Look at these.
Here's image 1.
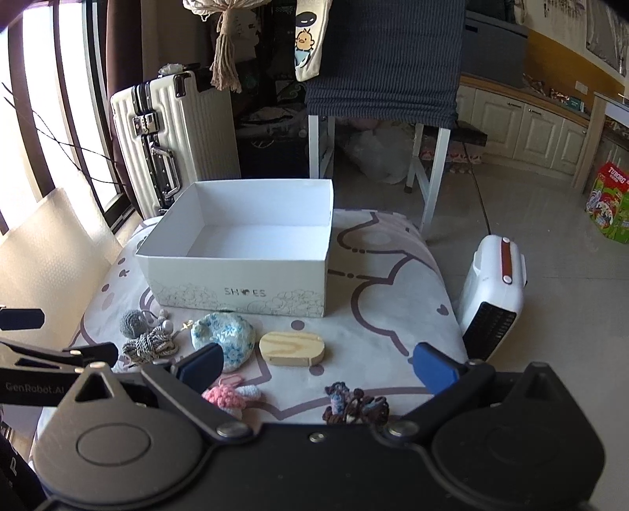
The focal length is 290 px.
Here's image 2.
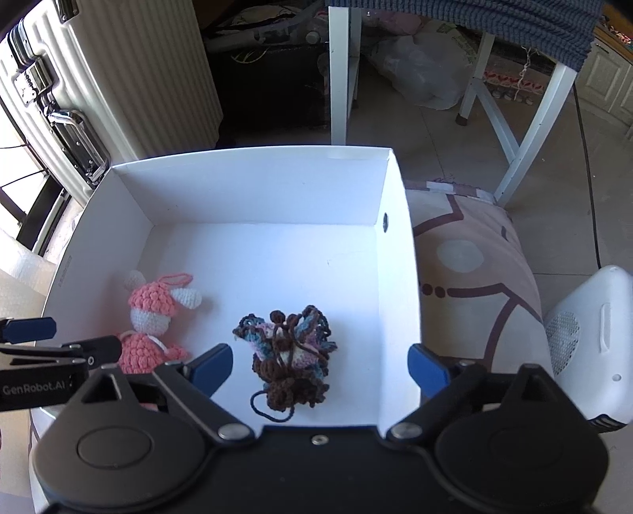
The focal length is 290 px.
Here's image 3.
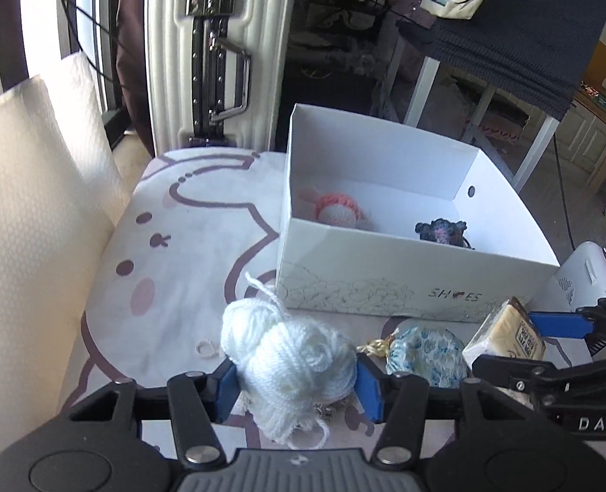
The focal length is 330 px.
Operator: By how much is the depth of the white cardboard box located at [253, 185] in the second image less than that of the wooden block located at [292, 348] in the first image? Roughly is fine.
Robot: 4 inches.
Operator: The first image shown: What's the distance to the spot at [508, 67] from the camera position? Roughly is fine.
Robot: About 41 inches.
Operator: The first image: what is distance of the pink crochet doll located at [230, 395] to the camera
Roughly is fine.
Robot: About 12 inches.
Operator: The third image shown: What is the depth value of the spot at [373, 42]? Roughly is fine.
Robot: About 41 inches.
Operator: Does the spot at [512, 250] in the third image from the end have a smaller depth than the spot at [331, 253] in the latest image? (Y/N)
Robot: N.
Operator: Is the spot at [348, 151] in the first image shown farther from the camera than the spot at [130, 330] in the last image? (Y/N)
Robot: Y.
